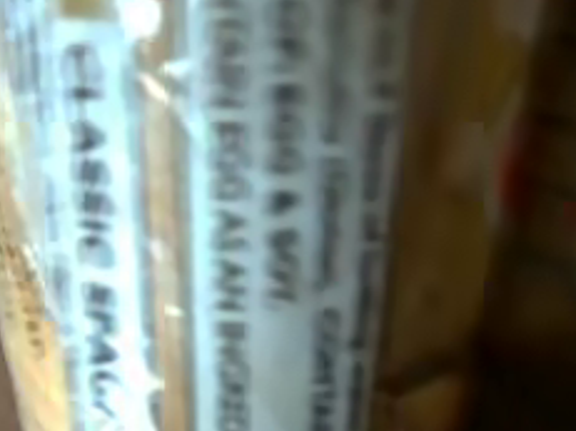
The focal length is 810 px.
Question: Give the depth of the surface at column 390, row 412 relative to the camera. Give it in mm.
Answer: approximately 88 mm

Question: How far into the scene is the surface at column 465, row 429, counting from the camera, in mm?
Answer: approximately 99 mm

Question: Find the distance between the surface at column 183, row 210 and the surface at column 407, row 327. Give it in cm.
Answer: approximately 3.9 cm

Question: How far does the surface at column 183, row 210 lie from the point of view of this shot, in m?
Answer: approximately 0.052 m

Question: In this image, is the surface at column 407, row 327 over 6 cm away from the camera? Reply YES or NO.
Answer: YES

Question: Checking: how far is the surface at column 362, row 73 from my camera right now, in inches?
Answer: approximately 2.0 in

